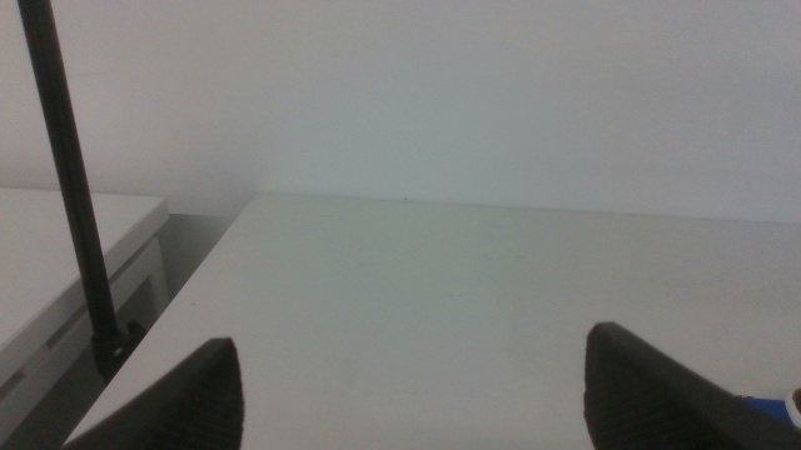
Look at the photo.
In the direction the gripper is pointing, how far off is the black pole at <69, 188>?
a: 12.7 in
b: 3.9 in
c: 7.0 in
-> a
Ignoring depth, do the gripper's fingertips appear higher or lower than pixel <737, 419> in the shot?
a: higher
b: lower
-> a
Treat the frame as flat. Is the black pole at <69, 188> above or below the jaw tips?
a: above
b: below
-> a
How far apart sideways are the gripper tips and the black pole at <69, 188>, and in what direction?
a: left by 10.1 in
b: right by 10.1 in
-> a
